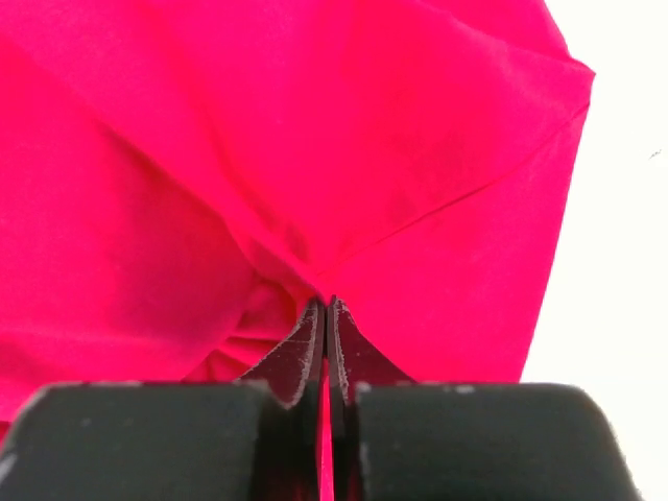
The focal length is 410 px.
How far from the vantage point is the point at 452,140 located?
0.522ft

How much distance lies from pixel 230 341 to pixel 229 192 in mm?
56

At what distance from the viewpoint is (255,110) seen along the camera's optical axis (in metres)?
0.143

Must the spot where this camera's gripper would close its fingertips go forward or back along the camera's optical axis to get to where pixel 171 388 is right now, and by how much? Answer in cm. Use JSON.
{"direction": "back", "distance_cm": 11.4}

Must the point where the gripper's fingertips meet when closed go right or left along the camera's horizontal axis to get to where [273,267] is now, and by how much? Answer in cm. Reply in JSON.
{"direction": "left", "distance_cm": 2.0}

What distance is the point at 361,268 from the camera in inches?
6.35

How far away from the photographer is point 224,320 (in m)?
0.150

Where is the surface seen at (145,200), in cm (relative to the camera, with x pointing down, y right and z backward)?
(-1.8, -6.5, -14.2)

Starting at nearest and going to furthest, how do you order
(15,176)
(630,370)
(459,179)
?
(15,176)
(459,179)
(630,370)

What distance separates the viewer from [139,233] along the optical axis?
0.467 ft

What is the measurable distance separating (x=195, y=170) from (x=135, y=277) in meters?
0.043

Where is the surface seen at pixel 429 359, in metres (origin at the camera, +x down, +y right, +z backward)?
(0.046, 0.041, -0.173)

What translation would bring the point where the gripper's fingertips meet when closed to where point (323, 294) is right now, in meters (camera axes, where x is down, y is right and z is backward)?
(-0.005, -0.001, -0.003)

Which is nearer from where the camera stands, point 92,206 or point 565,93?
point 92,206

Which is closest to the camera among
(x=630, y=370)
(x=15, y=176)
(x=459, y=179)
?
(x=15, y=176)

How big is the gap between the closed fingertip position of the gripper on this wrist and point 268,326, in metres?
0.023

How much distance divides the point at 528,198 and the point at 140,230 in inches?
6.08

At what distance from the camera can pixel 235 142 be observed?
0.471ft

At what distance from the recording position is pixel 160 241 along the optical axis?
5.68 inches

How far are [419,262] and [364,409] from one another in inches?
5.36

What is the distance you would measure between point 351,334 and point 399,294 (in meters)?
0.063

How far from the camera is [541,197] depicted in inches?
6.86

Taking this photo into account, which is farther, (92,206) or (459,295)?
(459,295)

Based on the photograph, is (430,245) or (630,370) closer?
(430,245)

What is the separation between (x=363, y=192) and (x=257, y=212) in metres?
0.041

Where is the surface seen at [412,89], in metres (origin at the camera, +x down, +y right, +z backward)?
(-0.062, 0.031, -0.155)

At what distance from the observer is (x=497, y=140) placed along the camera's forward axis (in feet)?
0.529
